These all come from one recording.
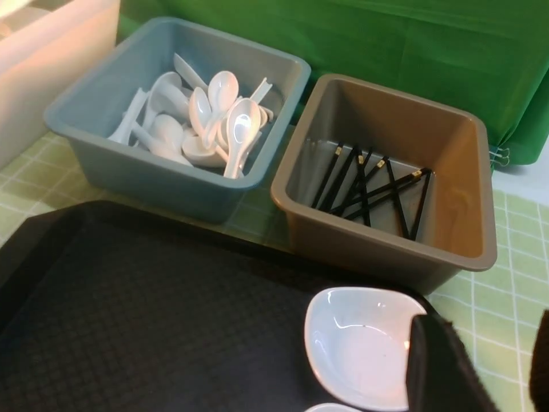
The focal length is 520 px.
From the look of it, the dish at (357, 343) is 479 mm from the camera.
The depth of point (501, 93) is 656 mm.
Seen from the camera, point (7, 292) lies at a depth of 459 mm.
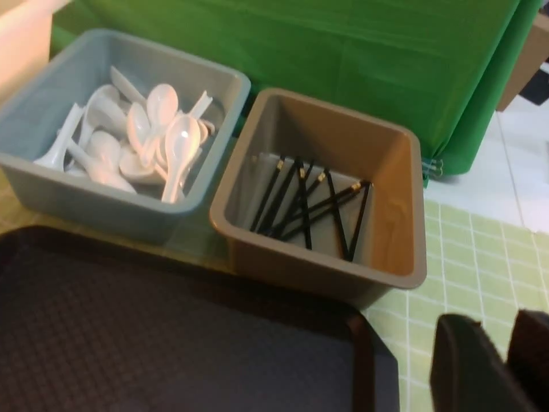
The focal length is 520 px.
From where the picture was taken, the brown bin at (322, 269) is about 512 mm away.
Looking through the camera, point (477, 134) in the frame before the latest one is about 640 mm away.
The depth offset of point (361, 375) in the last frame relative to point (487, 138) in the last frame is -440 mm.
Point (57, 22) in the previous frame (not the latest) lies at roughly 560 mm from the camera.
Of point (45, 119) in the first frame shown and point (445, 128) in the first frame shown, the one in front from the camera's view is point (45, 119) in the first frame shown.
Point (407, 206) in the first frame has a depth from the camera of 662 mm.
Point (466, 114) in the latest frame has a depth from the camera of 700 mm.
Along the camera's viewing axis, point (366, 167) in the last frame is 736 mm out.
